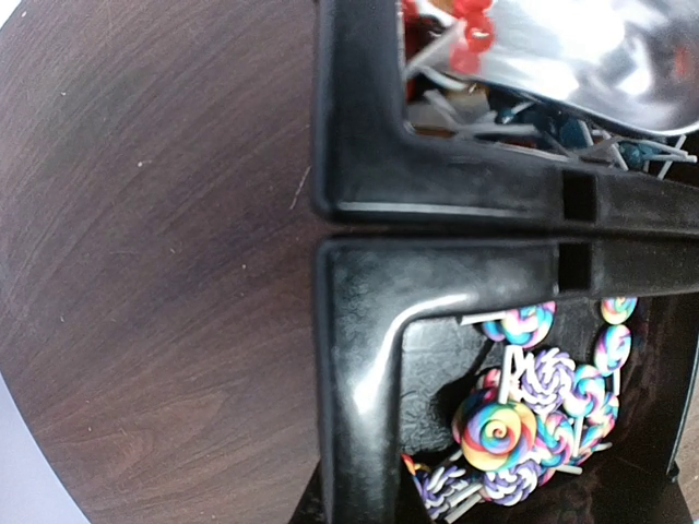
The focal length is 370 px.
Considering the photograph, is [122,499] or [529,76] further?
[122,499]

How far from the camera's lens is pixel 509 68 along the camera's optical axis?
0.11 meters

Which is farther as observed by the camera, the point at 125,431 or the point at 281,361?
the point at 125,431

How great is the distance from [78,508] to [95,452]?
0.363ft

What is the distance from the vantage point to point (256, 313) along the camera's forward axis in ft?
0.58

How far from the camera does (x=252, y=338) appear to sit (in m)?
0.18

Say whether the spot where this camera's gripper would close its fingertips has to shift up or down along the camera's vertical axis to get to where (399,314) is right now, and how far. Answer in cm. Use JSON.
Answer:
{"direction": "up", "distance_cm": 4.8}

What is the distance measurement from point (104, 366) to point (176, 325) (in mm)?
77

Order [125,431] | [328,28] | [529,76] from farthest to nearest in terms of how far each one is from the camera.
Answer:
[125,431]
[529,76]
[328,28]

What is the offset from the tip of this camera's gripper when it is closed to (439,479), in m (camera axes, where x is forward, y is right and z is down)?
(0.021, 0.028, 0.020)

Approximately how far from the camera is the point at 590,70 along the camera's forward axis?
117 mm

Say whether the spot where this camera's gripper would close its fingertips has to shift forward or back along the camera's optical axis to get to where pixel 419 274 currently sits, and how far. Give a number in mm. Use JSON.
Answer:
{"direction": "back", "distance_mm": 52}

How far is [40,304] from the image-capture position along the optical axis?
205mm

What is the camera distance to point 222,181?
0.17 metres

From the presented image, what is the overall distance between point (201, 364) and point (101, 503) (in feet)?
0.69

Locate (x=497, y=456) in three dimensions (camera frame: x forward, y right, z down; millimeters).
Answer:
(106, 46, 61)

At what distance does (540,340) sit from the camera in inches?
4.83

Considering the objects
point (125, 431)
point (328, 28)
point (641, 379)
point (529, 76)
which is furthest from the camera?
point (125, 431)

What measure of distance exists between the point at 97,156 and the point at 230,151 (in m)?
0.10

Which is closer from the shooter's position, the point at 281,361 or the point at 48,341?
the point at 281,361

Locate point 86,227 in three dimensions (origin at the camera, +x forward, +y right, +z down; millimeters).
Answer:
(190, -174, -29)

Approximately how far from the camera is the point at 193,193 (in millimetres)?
177

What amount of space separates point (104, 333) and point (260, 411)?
11.7 cm

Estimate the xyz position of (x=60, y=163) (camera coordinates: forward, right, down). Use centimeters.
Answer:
(19.0, -20.7, -7.7)

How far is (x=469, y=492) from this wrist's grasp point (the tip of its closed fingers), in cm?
4.9

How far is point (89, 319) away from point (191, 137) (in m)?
0.14

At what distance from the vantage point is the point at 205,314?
18.3 cm
